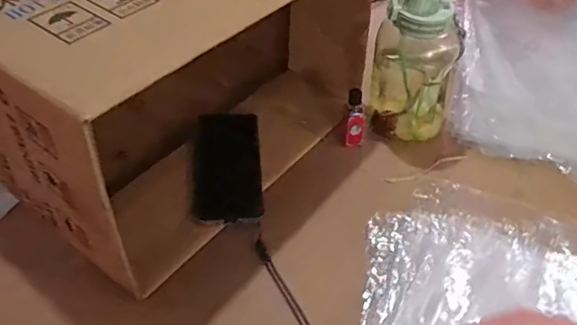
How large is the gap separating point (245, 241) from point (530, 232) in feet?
1.078

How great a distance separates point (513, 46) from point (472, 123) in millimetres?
216

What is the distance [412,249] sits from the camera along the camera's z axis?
1.921 feet

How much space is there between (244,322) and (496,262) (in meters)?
0.278

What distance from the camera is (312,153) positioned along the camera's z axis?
698 mm

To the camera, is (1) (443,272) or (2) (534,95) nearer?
(1) (443,272)

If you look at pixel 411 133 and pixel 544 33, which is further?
pixel 544 33

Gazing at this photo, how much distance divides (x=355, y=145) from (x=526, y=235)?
245 millimetres

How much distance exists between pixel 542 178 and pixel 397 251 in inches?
9.00

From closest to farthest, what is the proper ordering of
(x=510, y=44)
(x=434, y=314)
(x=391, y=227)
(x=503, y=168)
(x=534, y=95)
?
(x=434, y=314) < (x=391, y=227) < (x=503, y=168) < (x=534, y=95) < (x=510, y=44)

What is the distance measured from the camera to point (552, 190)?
63.5cm

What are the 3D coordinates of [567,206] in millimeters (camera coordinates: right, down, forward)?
(341, 55, 616)

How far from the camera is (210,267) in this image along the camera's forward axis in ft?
1.938

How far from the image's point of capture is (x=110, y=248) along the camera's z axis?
0.508 m

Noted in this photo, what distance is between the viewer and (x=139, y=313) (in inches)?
21.90

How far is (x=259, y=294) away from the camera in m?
0.582

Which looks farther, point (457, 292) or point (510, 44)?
point (510, 44)

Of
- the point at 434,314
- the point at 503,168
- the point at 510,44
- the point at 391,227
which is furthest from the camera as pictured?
the point at 510,44

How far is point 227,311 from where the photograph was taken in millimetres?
567

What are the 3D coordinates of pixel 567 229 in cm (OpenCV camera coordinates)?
(32.9, 7.9, 59.5)

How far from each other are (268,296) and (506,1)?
738mm

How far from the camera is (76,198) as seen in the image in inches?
20.34

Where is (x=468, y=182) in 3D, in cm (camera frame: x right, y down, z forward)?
(23.4, 2.6, 66.4)
